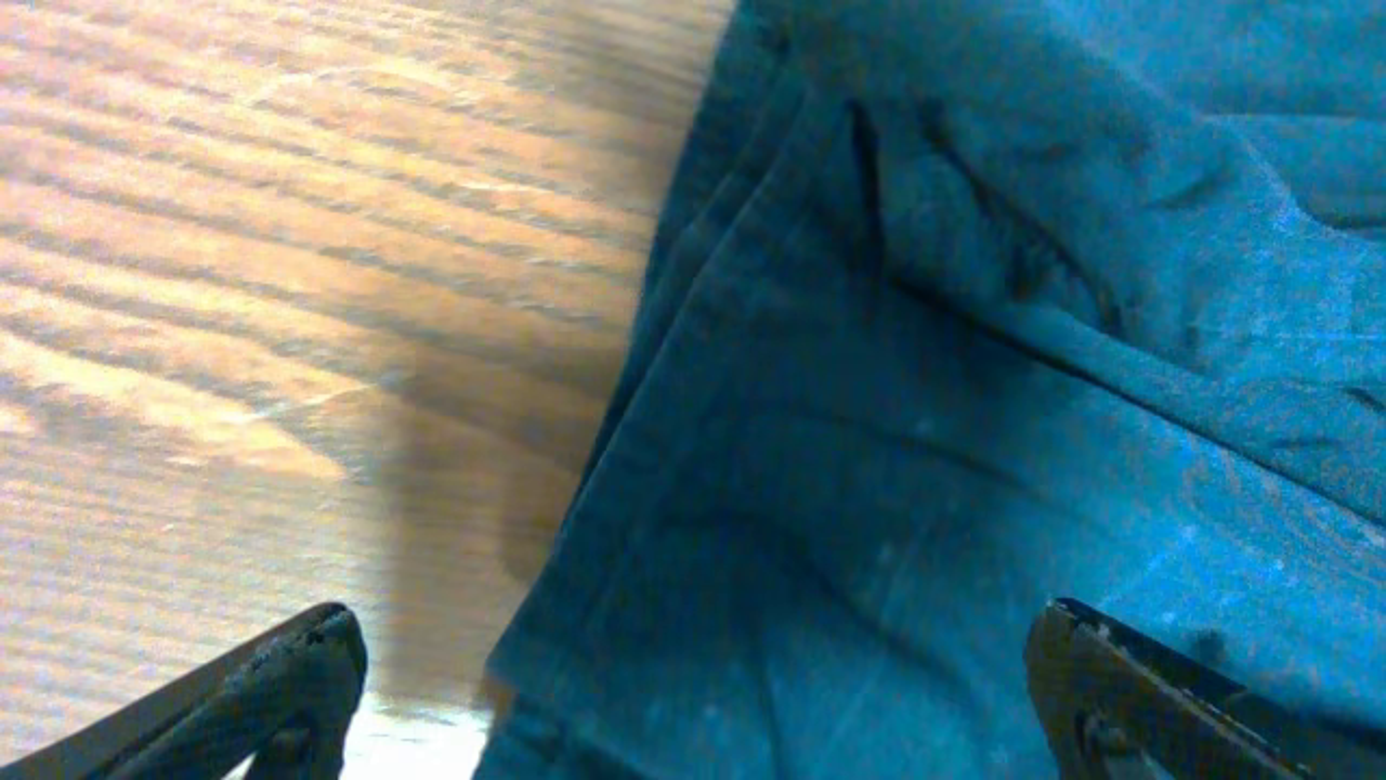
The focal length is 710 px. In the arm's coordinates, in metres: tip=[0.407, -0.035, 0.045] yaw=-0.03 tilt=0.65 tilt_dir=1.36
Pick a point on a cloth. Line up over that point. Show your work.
Cloth: pixel (1003, 380)
Going straight down, the gripper lands at: (657, 595)
Gap right in the picture ≈ 0.082 m
Gap up in the picture ≈ 0.049 m
Picture right, in the arm's axes = (cos(yaw), sin(yaw)) = (cos(-0.03), sin(-0.03)) = (1.000, -0.030)
Picture up, in the arm's axes = (-sin(yaw), cos(yaw)) = (0.030, 1.000)
Move = gap right × picture right + gap up × picture up = 0.082 × (1.000, -0.030) + 0.049 × (0.030, 1.000) = (0.083, 0.047) m
Goal = tip + move = (0.407, -0.035) + (0.083, 0.047) = (0.490, 0.012) m
Distance to move = √(0.083² + 0.047²) = 0.095 m
Lined up to begin with (within 0.02 m)? 0.095 ≥ 0.02, so no
